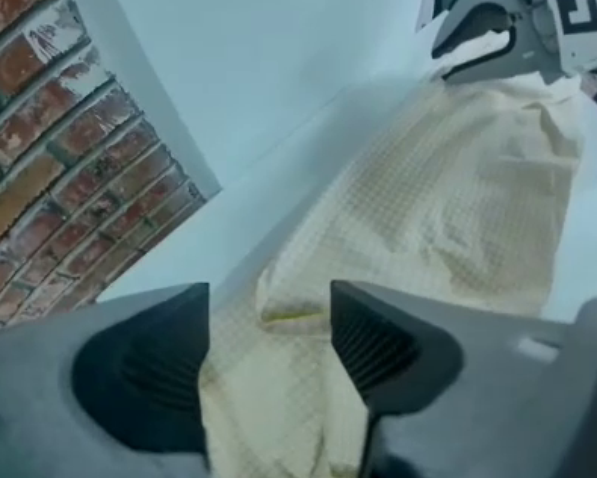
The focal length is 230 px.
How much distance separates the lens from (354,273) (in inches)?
6.58

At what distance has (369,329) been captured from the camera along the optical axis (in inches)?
3.08

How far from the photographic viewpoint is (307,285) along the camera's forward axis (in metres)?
0.17

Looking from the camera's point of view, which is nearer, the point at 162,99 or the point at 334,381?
the point at 162,99

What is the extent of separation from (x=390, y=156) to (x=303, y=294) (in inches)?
5.68

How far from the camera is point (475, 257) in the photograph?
0.16 m

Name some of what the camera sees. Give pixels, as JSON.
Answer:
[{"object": "cloth", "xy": [262, 400]}]

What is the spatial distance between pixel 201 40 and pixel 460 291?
231mm

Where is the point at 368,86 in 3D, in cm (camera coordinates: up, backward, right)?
(17.7, -23.1, 8.9)

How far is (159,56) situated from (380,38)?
26.3cm

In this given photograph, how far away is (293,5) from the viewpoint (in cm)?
9.5

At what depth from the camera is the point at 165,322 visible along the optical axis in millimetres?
65

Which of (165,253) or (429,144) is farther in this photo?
(429,144)

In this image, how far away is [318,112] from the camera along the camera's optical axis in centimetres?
21.2

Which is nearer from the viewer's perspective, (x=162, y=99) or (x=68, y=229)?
(x=162, y=99)

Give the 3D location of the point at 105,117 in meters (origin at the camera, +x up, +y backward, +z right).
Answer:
(0.137, -0.198, -0.242)

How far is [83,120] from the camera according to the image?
179 millimetres

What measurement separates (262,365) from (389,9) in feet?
1.19
